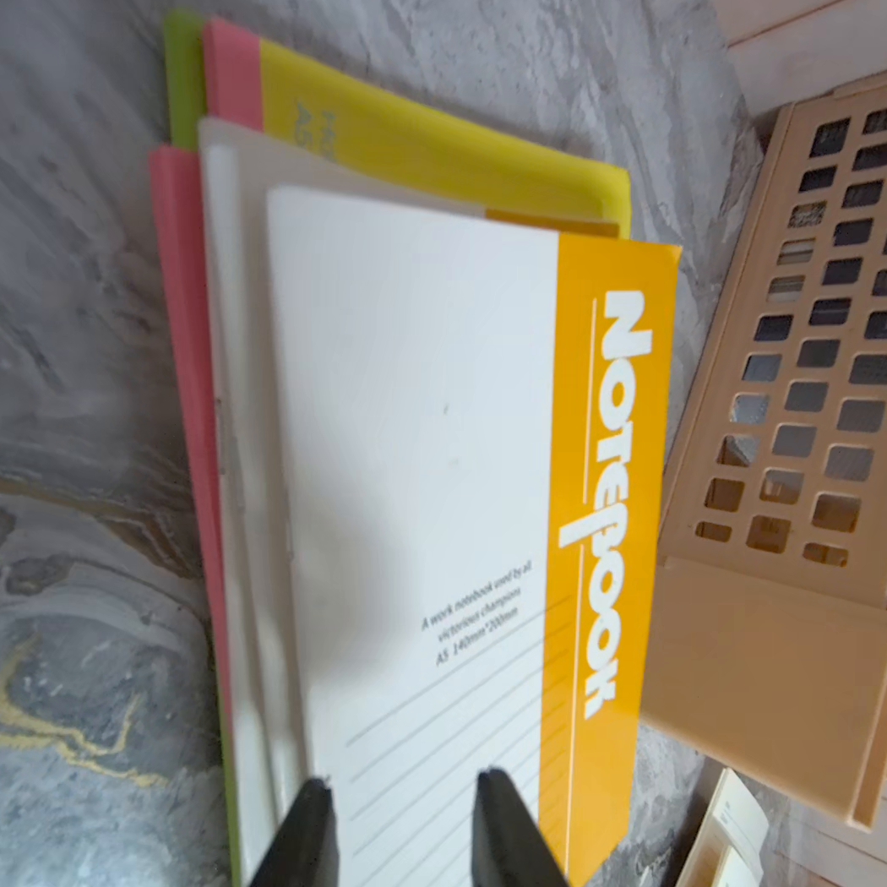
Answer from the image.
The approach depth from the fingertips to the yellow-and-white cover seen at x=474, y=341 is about 5.1 cm.
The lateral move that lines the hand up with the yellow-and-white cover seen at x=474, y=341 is 1.4 cm to the right.
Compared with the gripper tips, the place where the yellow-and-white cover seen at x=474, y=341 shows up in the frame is higher.
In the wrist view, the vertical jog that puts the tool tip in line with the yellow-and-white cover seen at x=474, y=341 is 5.9 cm up.
